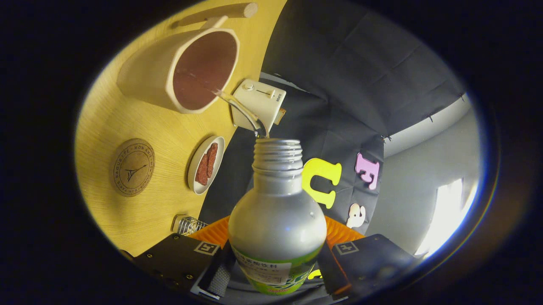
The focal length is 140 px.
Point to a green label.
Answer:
(264, 270)

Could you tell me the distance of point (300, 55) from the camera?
2.095ft

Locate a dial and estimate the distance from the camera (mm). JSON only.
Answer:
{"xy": [248, 86], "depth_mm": 382}

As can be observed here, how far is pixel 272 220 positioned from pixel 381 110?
1355 millimetres

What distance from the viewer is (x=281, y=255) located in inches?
2.35

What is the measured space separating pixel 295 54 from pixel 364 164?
1078 mm

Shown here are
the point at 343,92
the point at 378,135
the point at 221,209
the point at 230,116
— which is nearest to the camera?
the point at 230,116

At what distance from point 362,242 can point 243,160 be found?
670 millimetres

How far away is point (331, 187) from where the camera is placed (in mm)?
825

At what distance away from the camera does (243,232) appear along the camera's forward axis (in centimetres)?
6.9

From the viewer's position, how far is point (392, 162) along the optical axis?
1.757 meters

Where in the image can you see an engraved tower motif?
(133,167)

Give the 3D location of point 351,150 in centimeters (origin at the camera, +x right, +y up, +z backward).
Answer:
(58.3, 6.6, -95.7)

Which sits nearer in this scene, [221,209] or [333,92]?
[221,209]

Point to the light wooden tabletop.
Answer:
(102, 127)

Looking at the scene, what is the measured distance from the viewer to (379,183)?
1.026 metres

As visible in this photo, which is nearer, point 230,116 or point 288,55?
point 230,116

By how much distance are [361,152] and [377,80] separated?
68.6 cm

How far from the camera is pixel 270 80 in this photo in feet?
2.880

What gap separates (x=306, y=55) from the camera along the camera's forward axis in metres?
0.630

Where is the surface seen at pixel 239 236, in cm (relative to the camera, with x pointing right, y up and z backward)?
(-2.1, -5.4, -6.9)
